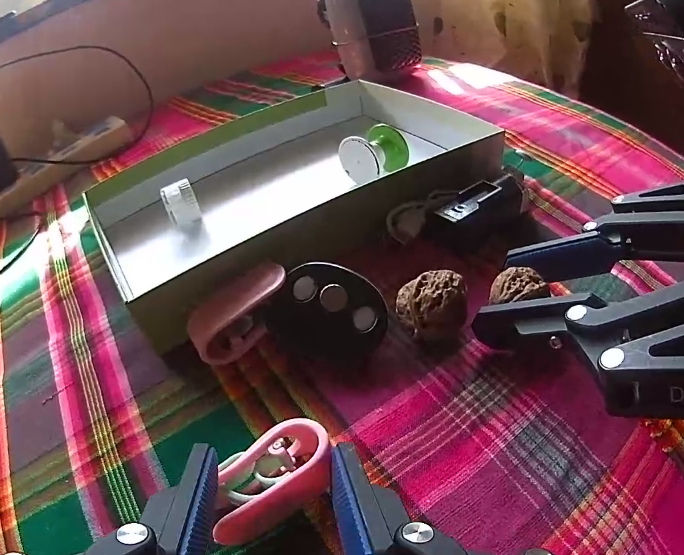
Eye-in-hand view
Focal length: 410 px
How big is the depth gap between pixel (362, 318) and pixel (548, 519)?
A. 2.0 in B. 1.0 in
A
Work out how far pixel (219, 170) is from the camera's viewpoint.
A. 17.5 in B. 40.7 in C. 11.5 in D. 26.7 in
C
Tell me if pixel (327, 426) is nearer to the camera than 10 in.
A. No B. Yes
B
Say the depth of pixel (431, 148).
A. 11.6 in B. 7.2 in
A
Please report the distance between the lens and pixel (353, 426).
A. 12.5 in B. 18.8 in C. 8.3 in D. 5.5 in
D
